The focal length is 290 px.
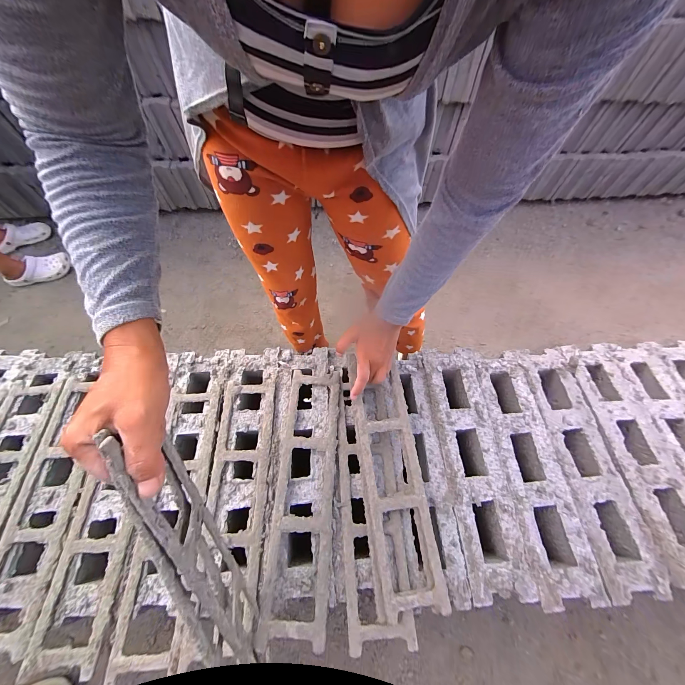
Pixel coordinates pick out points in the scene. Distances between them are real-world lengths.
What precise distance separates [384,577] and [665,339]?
1.511 meters

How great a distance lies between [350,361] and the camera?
0.528m

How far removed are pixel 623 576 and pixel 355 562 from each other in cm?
38.9

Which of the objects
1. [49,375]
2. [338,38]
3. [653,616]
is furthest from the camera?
[653,616]

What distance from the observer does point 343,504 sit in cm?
45.1

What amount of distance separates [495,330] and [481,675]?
1.024 meters

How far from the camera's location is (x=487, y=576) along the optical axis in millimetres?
421

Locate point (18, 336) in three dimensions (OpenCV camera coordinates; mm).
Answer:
(-1236, -25, 1104)

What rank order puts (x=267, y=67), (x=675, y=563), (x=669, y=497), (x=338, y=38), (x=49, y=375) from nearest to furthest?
(x=338, y=38) < (x=267, y=67) < (x=675, y=563) < (x=669, y=497) < (x=49, y=375)

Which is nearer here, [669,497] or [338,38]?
[338,38]

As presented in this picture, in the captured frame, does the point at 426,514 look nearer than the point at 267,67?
No

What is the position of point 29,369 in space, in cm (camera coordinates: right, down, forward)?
(-60.5, 5.3, 55.9)

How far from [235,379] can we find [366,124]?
1.480 ft

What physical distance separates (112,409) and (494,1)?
38.0 centimetres

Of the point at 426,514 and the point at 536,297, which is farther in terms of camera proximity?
the point at 536,297

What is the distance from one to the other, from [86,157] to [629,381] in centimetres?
88.0

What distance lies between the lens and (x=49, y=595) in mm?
390

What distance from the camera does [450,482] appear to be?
478 mm

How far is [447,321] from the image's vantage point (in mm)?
1208

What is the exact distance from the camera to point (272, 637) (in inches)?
14.49

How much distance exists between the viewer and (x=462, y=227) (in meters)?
0.350

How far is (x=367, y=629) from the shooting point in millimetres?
382

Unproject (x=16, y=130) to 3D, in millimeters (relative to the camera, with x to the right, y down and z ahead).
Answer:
(-1255, -817, 1113)
